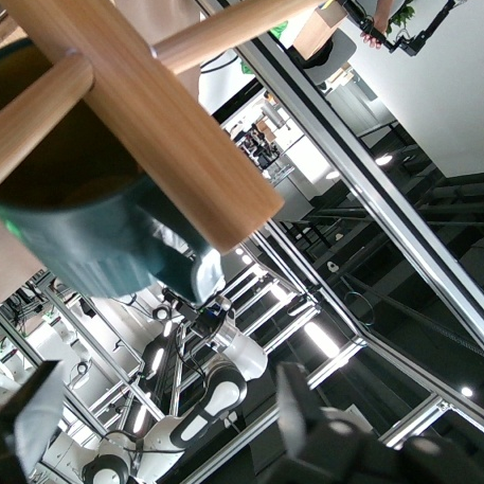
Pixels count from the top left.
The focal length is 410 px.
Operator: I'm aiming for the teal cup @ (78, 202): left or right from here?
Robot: Left
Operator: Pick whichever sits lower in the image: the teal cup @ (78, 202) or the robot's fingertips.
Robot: The robot's fingertips
